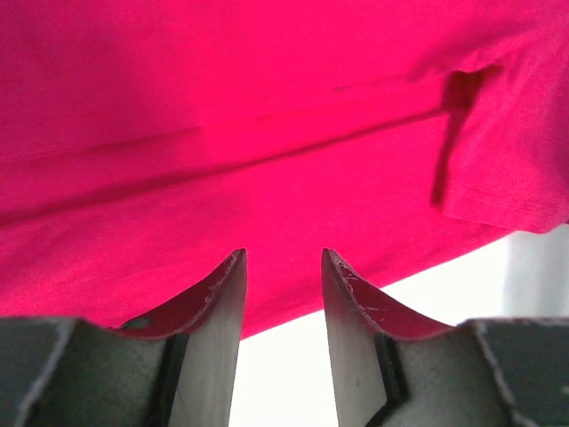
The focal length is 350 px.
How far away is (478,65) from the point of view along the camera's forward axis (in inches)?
7.28

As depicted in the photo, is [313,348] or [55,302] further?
[313,348]

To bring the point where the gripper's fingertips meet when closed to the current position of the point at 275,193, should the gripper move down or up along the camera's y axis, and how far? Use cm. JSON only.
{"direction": "up", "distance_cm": 2.8}

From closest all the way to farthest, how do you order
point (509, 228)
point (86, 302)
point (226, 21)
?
point (226, 21)
point (86, 302)
point (509, 228)

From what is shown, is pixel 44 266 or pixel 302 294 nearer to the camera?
pixel 44 266

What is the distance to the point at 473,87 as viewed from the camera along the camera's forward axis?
201mm

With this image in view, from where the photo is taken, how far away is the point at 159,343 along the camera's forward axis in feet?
0.154

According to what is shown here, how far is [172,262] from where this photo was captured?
176 mm

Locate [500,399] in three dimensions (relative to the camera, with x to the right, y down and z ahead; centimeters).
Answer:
(1.9, 1.7, 3.0)

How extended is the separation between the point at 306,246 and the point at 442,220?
98 mm

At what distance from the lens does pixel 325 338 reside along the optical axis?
0.751 feet

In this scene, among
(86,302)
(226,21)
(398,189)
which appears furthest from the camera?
(398,189)

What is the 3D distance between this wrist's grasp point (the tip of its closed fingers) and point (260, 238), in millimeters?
41

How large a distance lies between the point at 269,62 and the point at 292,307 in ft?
0.451

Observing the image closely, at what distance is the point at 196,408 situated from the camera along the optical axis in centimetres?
7.1

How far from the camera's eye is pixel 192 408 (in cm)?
6.9

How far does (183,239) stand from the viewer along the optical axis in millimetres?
173

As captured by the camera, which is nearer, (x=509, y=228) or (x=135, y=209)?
(x=135, y=209)

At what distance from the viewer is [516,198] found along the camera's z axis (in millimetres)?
241

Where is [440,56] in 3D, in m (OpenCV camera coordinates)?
(0.085, -0.086, 0.187)

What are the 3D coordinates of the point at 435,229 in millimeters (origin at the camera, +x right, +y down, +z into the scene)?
(100, 11, 228)

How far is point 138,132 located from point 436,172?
0.563ft

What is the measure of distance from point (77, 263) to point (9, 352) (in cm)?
15.0

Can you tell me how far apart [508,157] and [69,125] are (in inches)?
10.00

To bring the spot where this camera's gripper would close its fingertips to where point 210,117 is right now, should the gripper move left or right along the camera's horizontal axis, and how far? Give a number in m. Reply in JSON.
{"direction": "left", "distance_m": 0.033}

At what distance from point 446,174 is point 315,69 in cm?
11.0

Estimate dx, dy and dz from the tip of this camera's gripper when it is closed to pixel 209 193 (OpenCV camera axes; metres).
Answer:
(-0.036, -0.027, 0.021)
